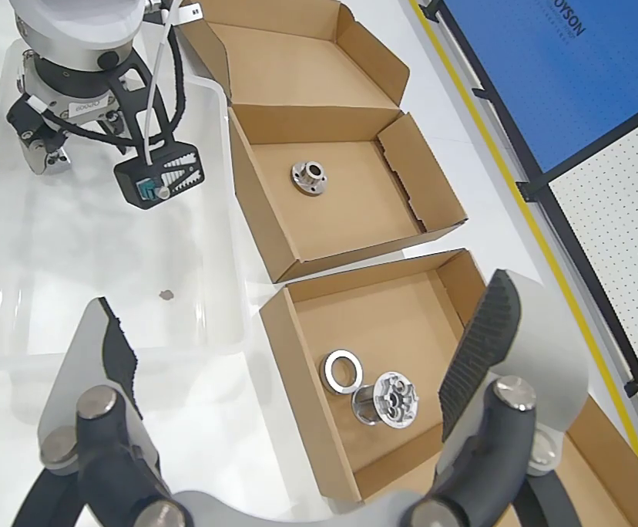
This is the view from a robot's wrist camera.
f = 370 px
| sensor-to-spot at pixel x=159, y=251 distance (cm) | 38 |
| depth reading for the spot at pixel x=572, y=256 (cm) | 149 |
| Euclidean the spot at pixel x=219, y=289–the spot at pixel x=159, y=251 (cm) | 7 |
